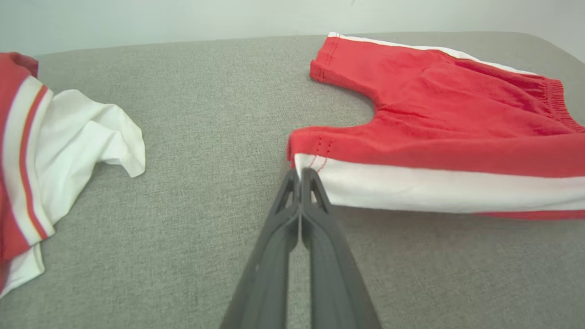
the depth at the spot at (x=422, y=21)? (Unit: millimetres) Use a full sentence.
The camera sees the spot at (x=422, y=21) at a depth of 578 mm.
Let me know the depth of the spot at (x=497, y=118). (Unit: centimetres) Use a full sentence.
The camera sees the spot at (x=497, y=118) at a depth of 24.5 cm.
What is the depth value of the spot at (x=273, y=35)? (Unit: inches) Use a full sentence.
The distance from the camera to the spot at (x=273, y=35) is 20.3 in.
